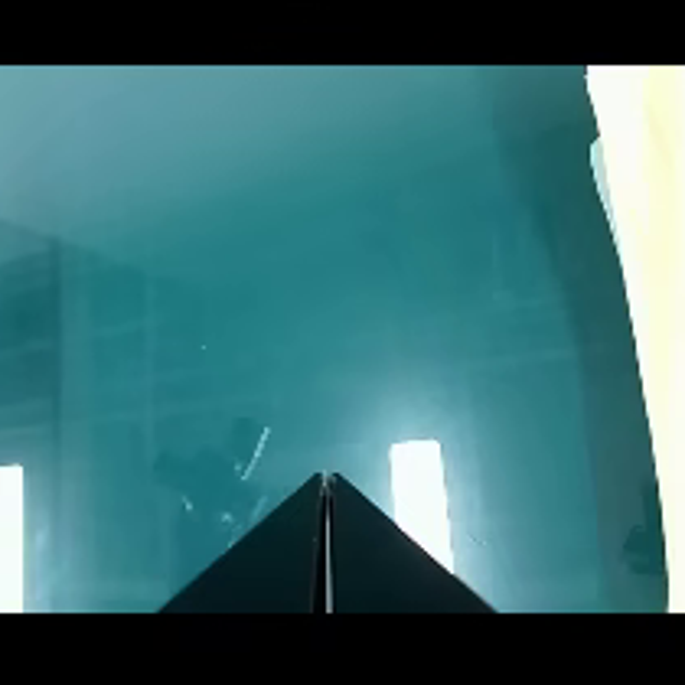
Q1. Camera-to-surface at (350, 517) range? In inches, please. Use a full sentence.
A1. The picture puts the surface at (350, 517) at a depth of 5.5 inches.

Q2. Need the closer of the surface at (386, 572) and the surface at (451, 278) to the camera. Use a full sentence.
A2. Comparing the surface at (386, 572) and the surface at (451, 278), the smaller distance from the camera belongs to the surface at (386, 572).

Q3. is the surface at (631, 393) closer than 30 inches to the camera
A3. Yes

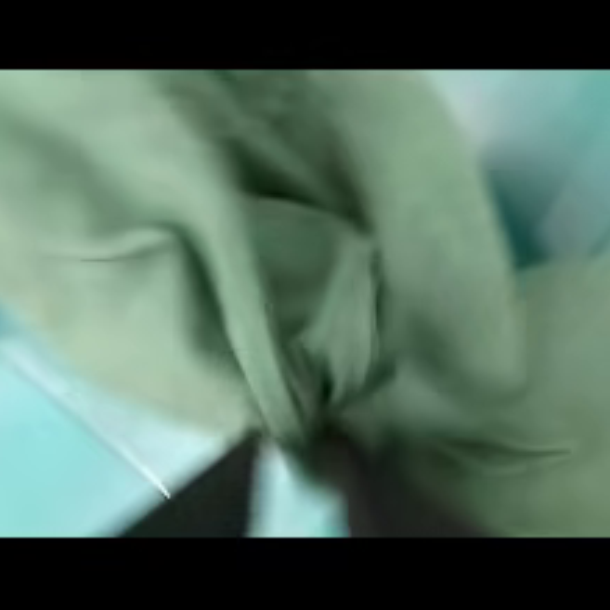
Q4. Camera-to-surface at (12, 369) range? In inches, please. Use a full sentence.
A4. The picture puts the surface at (12, 369) at a depth of 21.5 inches.

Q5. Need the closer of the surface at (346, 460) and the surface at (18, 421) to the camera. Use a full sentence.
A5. Comparing the surface at (346, 460) and the surface at (18, 421), the smaller distance from the camera belongs to the surface at (346, 460).

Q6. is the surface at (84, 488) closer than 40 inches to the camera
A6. Yes

